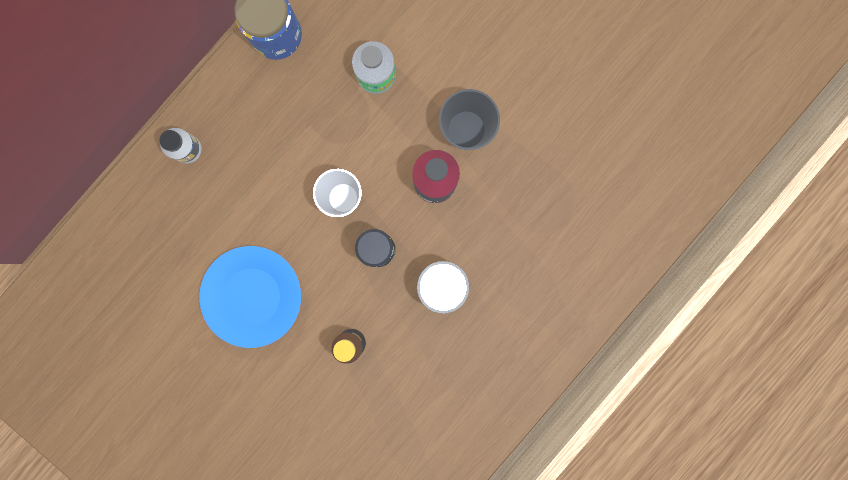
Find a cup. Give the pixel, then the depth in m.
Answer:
(337, 192), 1.429 m

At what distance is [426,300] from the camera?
1.319 metres

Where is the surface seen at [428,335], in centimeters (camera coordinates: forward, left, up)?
(142.7, -0.7, -14.6)

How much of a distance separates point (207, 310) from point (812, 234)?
146.0 centimetres

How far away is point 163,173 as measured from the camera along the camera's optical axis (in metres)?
1.434

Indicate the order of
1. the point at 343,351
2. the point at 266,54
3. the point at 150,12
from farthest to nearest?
the point at 150,12 > the point at 266,54 > the point at 343,351

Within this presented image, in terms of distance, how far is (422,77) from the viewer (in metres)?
1.439

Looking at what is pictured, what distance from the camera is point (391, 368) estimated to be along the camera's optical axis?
142.6 cm

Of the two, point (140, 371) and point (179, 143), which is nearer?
point (179, 143)

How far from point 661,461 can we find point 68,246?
141.3 centimetres

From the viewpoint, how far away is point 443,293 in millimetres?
1319

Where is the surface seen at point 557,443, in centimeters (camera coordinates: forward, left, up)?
(131.6, -18.9, -28.7)

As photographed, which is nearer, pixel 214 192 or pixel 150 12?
pixel 214 192

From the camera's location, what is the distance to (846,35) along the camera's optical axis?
1.441 m

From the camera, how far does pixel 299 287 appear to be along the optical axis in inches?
55.68

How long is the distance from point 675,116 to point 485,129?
0.968 ft

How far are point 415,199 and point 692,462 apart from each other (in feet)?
3.705

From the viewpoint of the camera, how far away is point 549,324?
1.428 meters

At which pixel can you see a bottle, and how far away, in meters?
(374, 67), 1.322 meters
